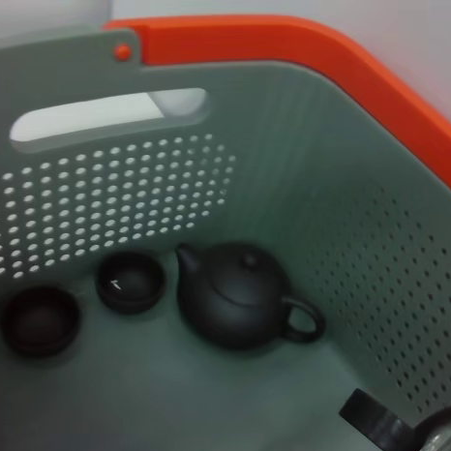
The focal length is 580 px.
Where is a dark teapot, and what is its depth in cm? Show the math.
Location: (237, 302)
Endpoints: (248, 245), (253, 347)
Size in pixels = √((253 - 248)² + (347 - 245)²) = 102 px
Physical size ≈ 6.9 cm
Distance from the camera = focal length · physical size / size in pixels = 580 · 6.9 / 102 = 39.2 cm
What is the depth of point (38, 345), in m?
0.362
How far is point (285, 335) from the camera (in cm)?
41.7
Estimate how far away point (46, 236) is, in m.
0.361
